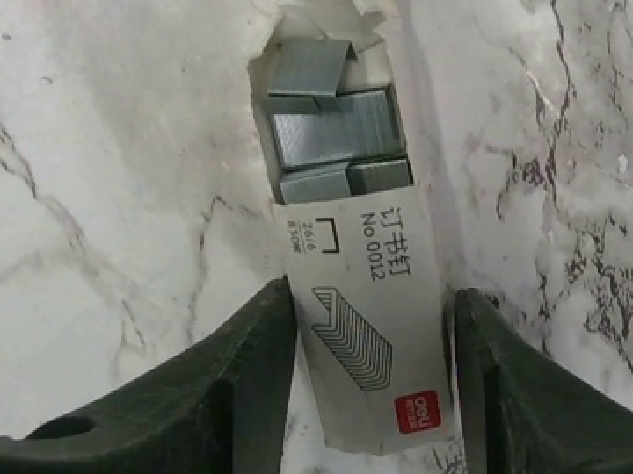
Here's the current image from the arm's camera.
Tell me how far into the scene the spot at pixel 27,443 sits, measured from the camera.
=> 2.9 in
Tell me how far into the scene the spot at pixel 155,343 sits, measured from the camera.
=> 6.6 in
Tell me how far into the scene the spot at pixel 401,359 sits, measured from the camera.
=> 5.3 in
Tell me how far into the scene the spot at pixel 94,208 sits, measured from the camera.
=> 6.2 in
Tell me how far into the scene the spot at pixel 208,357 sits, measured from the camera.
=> 4.2 in
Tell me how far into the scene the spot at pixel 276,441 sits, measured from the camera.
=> 4.8 in
